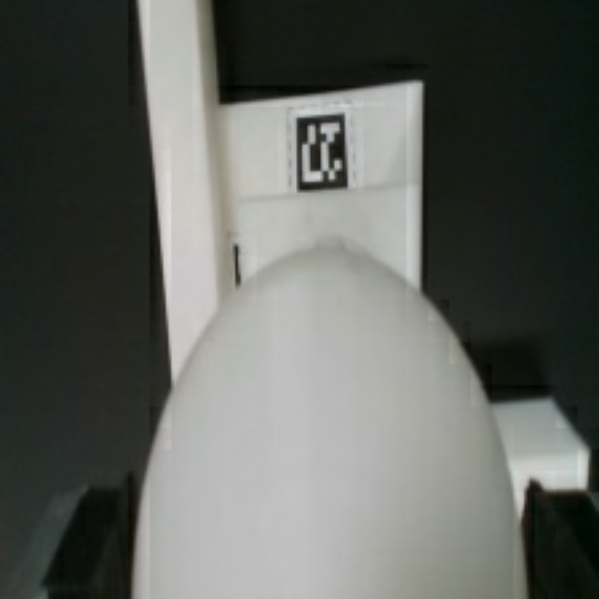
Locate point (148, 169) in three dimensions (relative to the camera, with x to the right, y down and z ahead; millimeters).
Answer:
(-69, -31, 188)

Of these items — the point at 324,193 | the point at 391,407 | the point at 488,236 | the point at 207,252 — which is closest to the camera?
the point at 391,407

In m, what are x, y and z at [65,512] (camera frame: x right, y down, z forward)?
(-0.042, 0.022, 0.075)

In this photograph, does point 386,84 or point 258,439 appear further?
point 386,84

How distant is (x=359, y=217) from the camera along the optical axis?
0.129 m

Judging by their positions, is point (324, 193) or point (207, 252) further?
point (207, 252)

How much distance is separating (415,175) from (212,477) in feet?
0.453

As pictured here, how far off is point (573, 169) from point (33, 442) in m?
0.264

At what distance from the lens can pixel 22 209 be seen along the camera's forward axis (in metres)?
0.191

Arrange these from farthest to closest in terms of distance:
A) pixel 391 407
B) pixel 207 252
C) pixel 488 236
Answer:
pixel 488 236
pixel 207 252
pixel 391 407

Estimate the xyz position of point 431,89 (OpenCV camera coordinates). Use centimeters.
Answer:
(5.5, -5.0, 18.2)

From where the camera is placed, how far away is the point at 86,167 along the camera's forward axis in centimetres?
18.8

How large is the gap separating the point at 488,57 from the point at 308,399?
0.157 meters

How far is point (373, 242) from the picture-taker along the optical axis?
0.129 metres

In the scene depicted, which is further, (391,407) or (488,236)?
(488,236)

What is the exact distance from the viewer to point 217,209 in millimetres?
169

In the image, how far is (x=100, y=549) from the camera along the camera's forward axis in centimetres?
7.1

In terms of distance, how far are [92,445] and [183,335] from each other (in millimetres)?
77

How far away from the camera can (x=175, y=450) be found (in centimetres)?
6.4

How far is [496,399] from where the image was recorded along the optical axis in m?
0.205

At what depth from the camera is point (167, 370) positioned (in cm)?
20.3

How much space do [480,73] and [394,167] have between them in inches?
1.81
